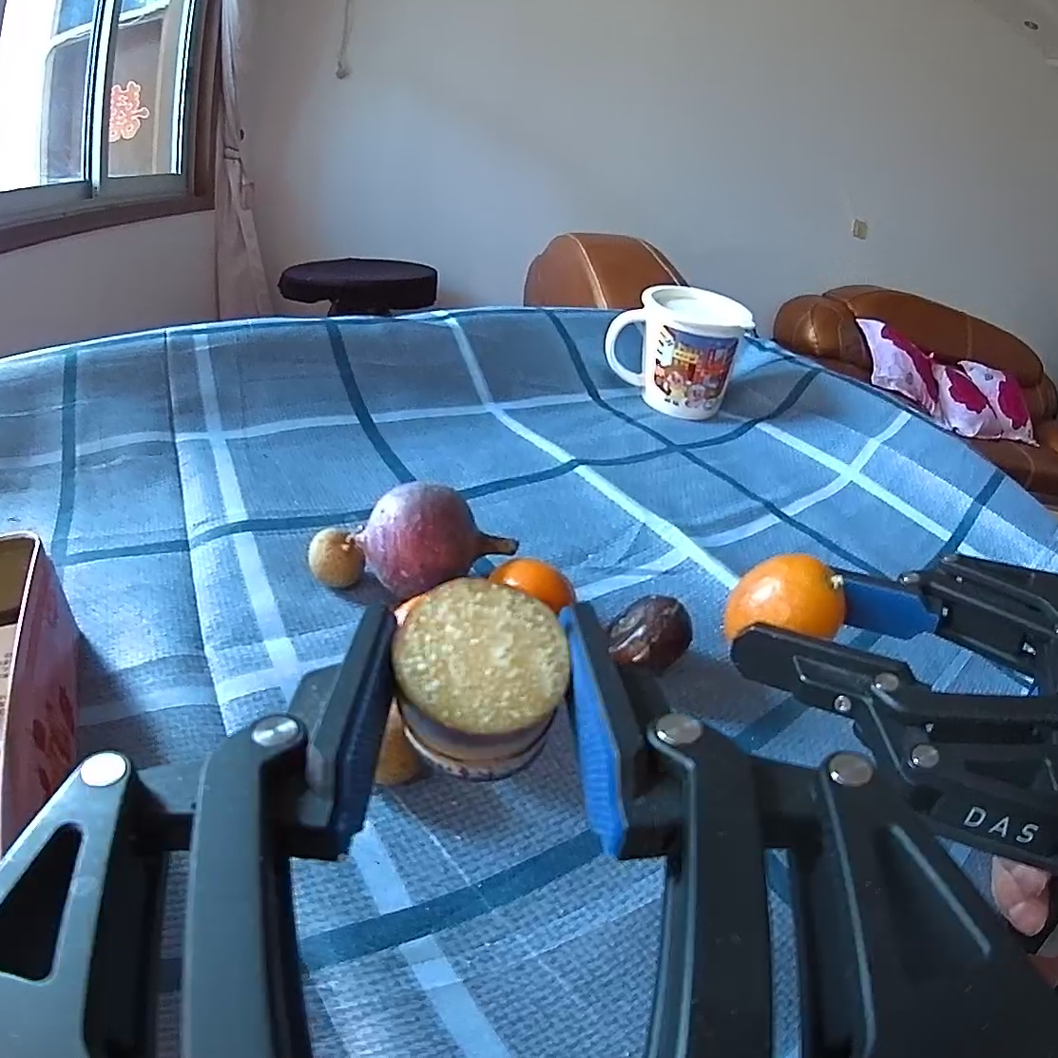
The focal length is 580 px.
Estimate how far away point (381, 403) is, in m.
0.415
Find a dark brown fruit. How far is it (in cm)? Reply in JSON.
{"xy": [647, 631], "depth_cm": 19.9}
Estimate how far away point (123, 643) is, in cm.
20.2
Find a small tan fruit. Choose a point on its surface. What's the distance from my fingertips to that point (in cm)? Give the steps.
Where the fingertips would meet: at (475, 624), depth ≈ 13.1 cm
Small tan fruit: at (336, 557), depth ≈ 24.5 cm
Ahead = object depth − fingertip depth = 24.5 − 13.1 = 11.4 cm
Right of the fingertips ≈ -6.1 cm
Down from the fingertips ≈ 0.2 cm
Straight-line distance = √(ahead² + right² + down²) = √(11.4² + (-6.1)² + 0.2²) = 12.9 cm
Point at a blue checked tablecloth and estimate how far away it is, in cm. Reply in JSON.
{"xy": [266, 488], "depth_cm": 31.2}
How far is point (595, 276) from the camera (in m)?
1.365
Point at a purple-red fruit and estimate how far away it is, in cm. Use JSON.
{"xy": [418, 539], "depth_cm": 22.5}
